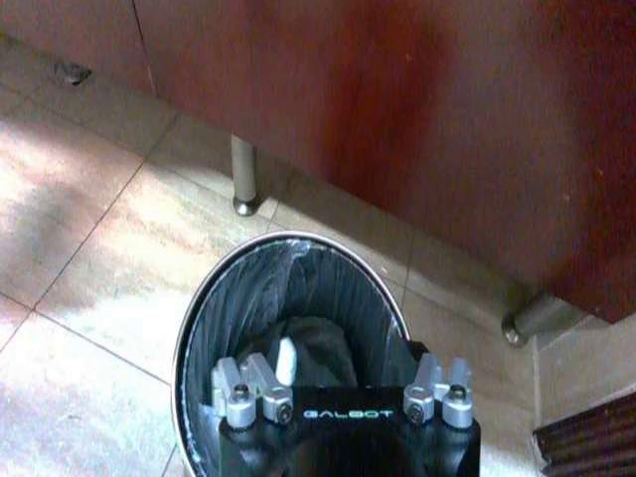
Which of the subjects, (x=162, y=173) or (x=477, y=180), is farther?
(x=162, y=173)

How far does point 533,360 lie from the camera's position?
65.5 cm

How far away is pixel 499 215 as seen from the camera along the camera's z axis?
439 mm

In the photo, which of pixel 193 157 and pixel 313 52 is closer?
pixel 313 52

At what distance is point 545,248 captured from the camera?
0.45m

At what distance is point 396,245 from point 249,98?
0.40m

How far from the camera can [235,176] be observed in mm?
641

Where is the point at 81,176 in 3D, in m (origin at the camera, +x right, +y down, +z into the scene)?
(-0.497, -0.109, 0.672)

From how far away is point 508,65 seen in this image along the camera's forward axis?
0.33 metres

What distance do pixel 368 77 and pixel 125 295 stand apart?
1.656 feet

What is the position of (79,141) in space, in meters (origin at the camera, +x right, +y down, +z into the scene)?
(-0.529, -0.171, 0.707)

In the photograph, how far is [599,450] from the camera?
0.47m

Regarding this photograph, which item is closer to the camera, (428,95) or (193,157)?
(428,95)

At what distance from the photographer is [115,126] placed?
737 millimetres

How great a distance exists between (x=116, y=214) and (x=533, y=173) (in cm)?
71.5

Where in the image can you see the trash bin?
(298, 288)

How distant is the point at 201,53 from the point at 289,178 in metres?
0.33

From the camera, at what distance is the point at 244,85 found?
1.503 feet
